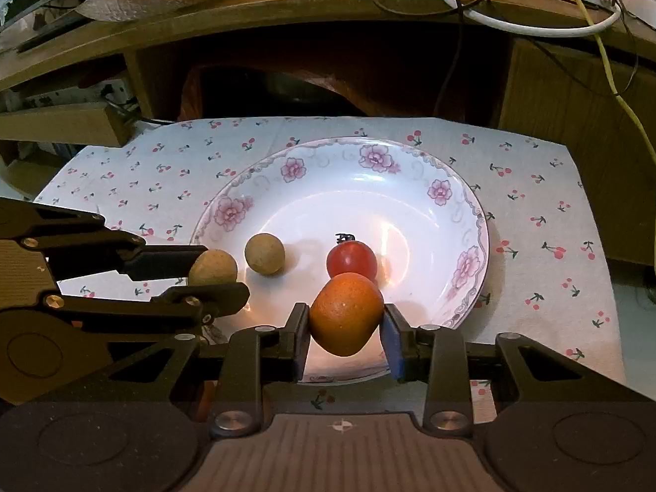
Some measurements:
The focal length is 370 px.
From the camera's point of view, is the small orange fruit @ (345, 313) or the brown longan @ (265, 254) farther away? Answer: brown longan
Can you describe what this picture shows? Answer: A black gripper holds an orange fruit over a white floral plate with a small red fruit on it, while another gripper at the left holds a small round brown fruit and a similar one sits nearby.
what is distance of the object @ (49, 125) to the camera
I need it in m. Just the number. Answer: 0.396
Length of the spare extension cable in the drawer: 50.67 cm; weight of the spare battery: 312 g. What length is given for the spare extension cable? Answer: 50.67 cm
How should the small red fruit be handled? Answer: Gently, with a light grip to avoid squashing it.
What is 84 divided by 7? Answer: 12
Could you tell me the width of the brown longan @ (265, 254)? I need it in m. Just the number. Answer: 0.026
